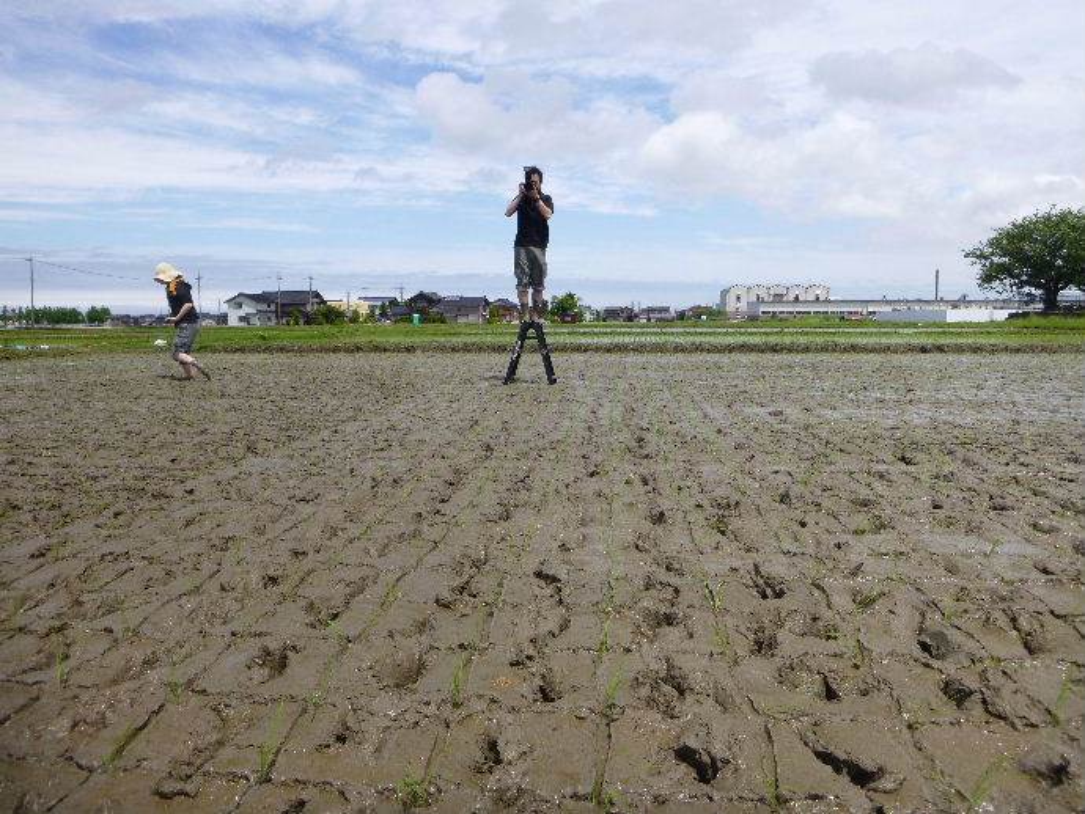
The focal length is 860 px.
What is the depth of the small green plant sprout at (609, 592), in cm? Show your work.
Opposite edges: (613, 575), (607, 615)
True size ≈ 17.8 cm
Size in the image = √((613 − 607)² + (615 − 575)²) = 40 px
Distance from the camera = focal length × true size / size in the image = 860 × 17.8 / 40 = 382.7 cm
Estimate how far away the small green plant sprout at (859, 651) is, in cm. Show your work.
Opposite edges: (858, 633), (862, 668)
True size ≈ 12.9 cm
Size in the image = √((862 − 858)² + (668 − 633)²) = 35 px
Distance from the camera = focal length × true size / size in the image = 860 × 12.9 / 35 = 317.0 cm
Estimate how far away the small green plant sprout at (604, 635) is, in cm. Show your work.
Opposite edges: (609, 620), (598, 654)
True size ≈ 13.7 cm
Size in the image = √((609 − 598)² + (654 − 620)²) = 36 px
Distance from the camera = focal length × true size / size in the image = 860 × 13.7 / 36 = 327.3 cm
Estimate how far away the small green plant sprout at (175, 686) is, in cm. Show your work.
Opposite edges: (174, 668), (175, 703)
True size ≈ 12.2 cm
Size in the image = √((175 − 174)² + (703 − 668)²) = 35 px
Distance from the camera = focal length × true size / size in the image = 860 × 12.2 / 35 = 299.8 cm
